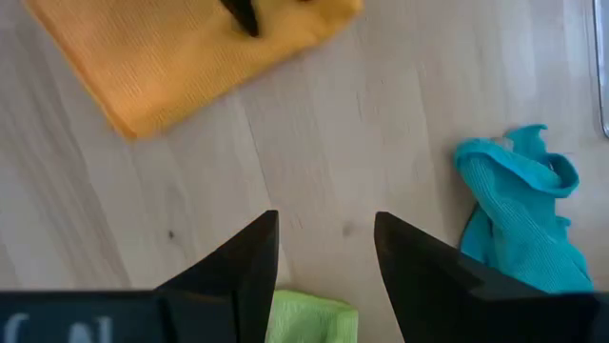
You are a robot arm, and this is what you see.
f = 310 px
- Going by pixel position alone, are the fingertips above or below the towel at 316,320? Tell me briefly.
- The fingertips appear above the towel at 316,320 in the photo.
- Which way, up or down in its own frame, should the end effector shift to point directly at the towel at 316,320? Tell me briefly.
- It's down.
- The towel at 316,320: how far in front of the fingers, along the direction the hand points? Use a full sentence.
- Depth-wise, along the approach, the towel at 316,320 lies in front of the fingers by 0.063 m.
